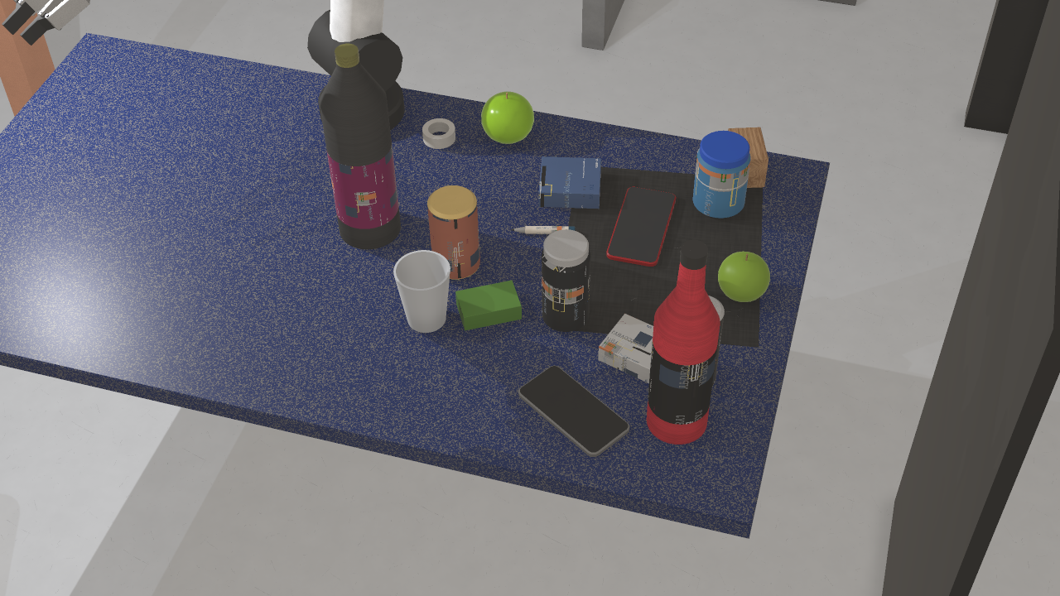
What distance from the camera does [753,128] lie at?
2.032 meters

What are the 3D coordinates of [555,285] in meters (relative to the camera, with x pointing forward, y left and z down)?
(1.768, -0.032, -0.016)

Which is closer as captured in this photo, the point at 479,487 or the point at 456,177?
the point at 456,177

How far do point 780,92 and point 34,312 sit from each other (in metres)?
2.113

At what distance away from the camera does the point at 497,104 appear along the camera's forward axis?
205.6cm

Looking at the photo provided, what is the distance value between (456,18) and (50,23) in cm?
207.4

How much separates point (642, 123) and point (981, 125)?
0.816m

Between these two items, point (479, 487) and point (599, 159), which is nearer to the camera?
point (599, 159)

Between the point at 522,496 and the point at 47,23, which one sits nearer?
the point at 47,23

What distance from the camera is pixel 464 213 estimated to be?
1821 millimetres

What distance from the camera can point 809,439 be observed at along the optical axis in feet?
8.877

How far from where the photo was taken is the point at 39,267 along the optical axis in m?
1.932

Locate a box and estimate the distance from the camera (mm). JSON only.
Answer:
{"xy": [570, 182], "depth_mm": 1996}

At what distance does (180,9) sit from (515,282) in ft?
7.173

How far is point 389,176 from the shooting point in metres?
1.882

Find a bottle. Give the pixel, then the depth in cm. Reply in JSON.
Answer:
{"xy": [359, 153], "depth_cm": 182.1}

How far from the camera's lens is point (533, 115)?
208.1 centimetres

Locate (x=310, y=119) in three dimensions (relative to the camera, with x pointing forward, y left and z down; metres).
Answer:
(2.149, 0.342, -0.278)

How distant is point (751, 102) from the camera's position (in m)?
3.427
